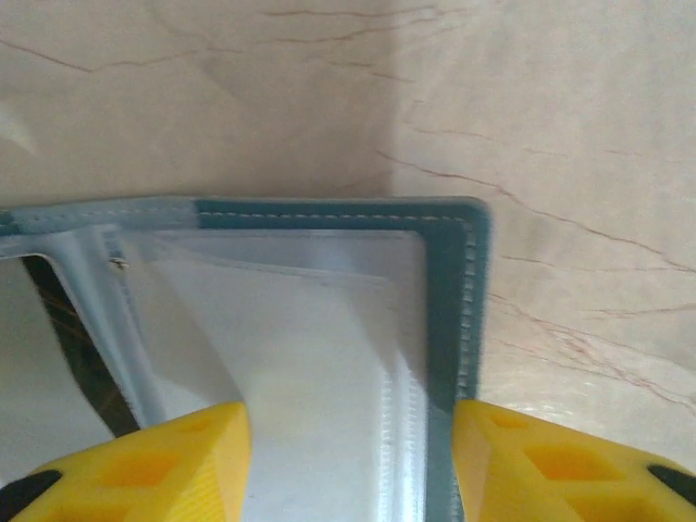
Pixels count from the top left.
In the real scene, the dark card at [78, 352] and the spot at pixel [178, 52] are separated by 7.5 centimetres, point to point.
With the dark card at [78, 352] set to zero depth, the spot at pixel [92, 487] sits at -4.4 centimetres.
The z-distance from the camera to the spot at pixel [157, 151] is 8.8 centimetres.
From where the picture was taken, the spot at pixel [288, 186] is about 9.1 centimetres away.
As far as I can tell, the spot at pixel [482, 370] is 11.3 centimetres from the camera.
